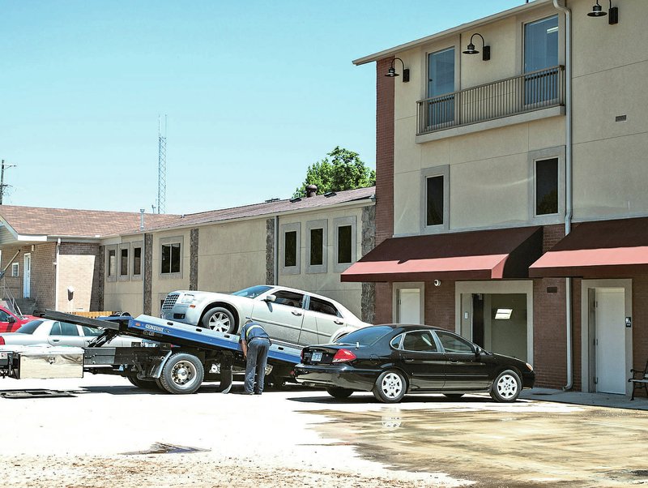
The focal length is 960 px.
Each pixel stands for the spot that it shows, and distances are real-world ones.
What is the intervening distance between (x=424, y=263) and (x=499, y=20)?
20.6 feet

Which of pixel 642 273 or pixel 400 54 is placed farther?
pixel 400 54

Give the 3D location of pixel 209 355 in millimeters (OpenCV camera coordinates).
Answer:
(-2378, 2311, 19844)

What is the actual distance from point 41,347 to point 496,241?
421 inches

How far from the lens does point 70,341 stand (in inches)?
867

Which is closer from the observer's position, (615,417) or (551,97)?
(615,417)

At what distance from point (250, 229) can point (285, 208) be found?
5.13 ft

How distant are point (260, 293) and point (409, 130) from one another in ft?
24.4

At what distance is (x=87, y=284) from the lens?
154 feet

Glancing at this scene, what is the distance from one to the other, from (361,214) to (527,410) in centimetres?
1228

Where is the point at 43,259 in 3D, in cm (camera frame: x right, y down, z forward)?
(-1419, 80, 4834)

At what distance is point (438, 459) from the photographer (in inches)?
416

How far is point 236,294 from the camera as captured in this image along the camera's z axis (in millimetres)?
21516

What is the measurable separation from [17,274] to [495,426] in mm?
42227

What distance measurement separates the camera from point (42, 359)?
17.8 m

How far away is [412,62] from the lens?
26.2 m

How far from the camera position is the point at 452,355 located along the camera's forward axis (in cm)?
1859

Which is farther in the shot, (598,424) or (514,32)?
(514,32)

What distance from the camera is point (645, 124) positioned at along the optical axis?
20.0 meters

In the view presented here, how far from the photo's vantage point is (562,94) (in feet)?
71.4

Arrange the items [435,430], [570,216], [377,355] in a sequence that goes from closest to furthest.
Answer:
[435,430]
[377,355]
[570,216]

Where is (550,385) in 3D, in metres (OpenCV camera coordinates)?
(5.18, 3.23, 21.88)

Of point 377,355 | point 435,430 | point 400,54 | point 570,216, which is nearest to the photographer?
point 435,430
